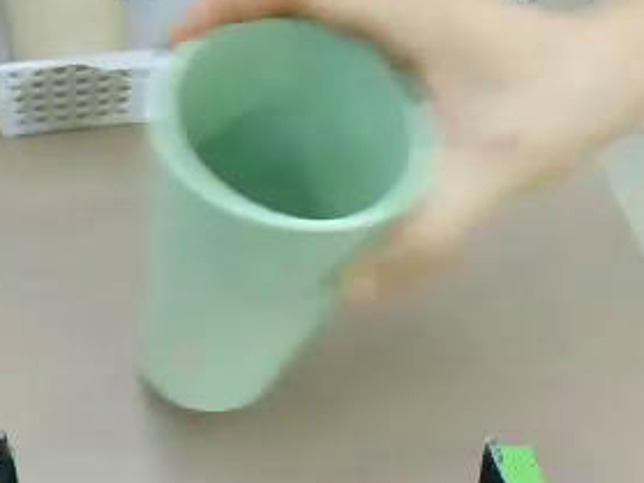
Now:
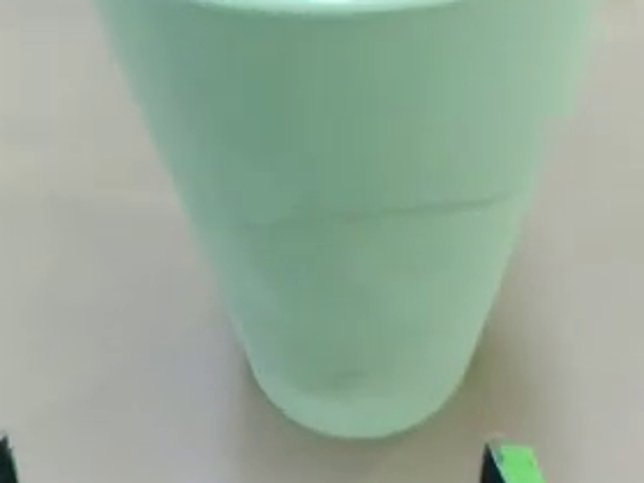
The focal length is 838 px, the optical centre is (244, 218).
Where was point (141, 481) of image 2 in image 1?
[40, 460]
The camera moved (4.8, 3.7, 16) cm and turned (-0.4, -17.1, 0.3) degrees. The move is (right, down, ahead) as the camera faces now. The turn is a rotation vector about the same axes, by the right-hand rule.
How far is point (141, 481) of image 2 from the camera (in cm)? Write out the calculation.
In image 1: (40, 460)
Lens distortion: too large to triangulate
Depth ≈ 22.5 cm
